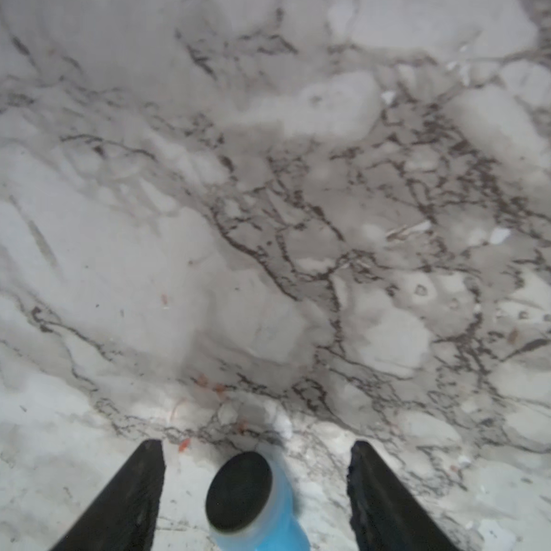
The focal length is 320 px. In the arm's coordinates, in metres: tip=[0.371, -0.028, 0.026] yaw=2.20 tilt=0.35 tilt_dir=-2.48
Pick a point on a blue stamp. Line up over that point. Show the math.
Blue stamp: pixel (251, 504)
Going straight down, the gripper lands at: (251, 421)
Offset right in the image ~ 0.000 m
Offset up in the image ~ -0.015 m
Image right, in the arm's axes = (cos(yaw), sin(yaw)) = (cos(2.20), sin(2.20)) = (-0.589, 0.808)
Image up, in the arm's axes = (-sin(yaw), cos(yaw)) = (-0.808, -0.589)
Move = offset right * image right + offset up * image up = 0.000 * (-0.589, 0.808) + (-0.015) * (-0.808, -0.589) = (0.012, 0.009) m
Target = tip + move = (0.371, -0.028) + (0.012, 0.009) = (0.383, -0.019) m
Distance to move = sqrt(0.012**2 + 0.009**2) = 0.015 m
Lined up before the move (within 0.02 m)? 0.015 < 0.02, so yes
